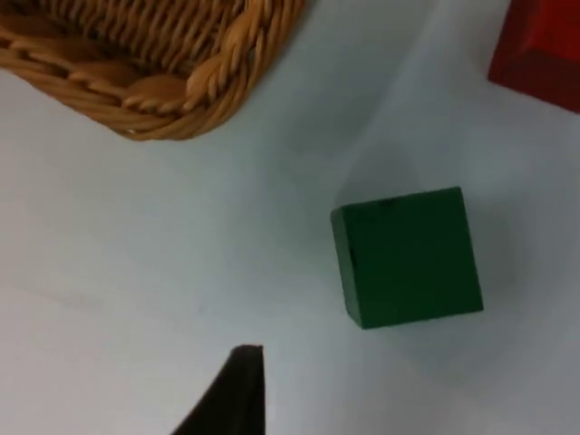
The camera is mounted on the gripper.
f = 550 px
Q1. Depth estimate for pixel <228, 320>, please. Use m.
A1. Estimated at 0.262 m.

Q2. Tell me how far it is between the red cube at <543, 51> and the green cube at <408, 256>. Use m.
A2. About 0.100 m, straight-line.

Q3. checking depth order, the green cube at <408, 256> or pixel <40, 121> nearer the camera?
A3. The green cube at <408, 256> is the nearer one.

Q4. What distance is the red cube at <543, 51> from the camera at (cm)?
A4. About 22.6 cm.

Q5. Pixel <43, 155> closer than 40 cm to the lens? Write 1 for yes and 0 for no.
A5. 1

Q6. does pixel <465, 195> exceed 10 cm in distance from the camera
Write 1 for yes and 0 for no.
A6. 1

